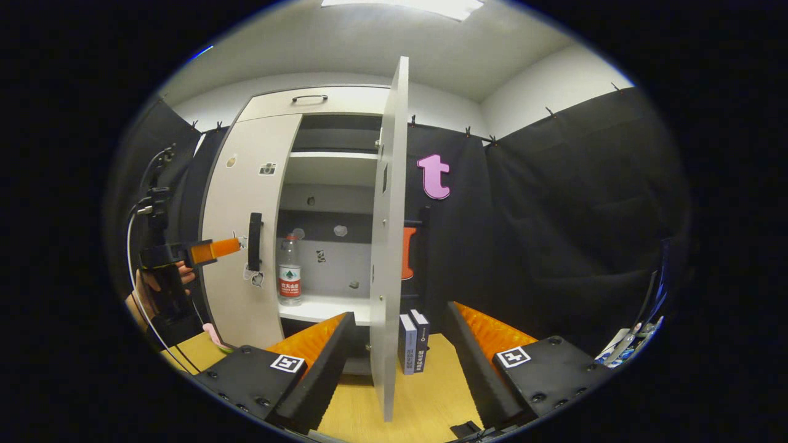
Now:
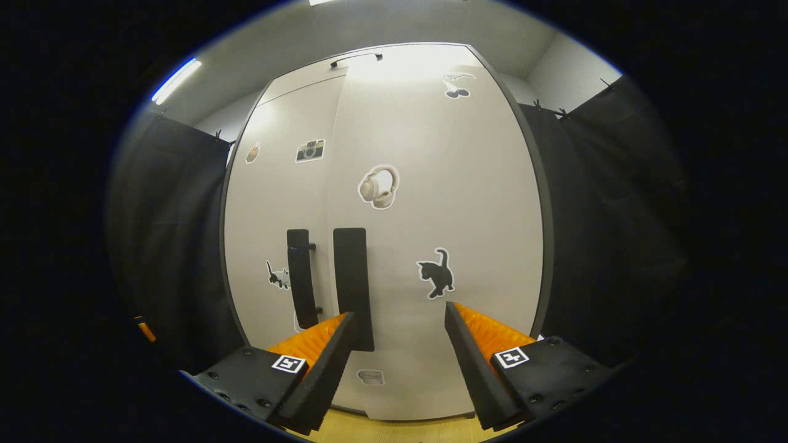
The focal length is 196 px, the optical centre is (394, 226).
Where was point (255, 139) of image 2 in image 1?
[233, 151]
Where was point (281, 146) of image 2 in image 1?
[250, 161]
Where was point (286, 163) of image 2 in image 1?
[252, 174]
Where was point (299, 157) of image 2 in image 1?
[260, 172]
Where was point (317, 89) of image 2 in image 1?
[280, 120]
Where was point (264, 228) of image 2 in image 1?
[234, 213]
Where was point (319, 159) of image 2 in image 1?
[272, 176]
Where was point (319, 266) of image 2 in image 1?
[263, 237]
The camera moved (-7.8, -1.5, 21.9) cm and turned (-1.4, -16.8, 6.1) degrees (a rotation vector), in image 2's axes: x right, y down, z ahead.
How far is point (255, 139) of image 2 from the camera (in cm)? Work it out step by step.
Match in image 1: (233, 151)
Lens distortion: too large to triangulate
Estimated depth ≈ 29.7 cm
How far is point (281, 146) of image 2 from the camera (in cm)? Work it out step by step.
Match in image 1: (250, 161)
Lens distortion: too large to triangulate
Estimated depth ≈ 28.2 cm
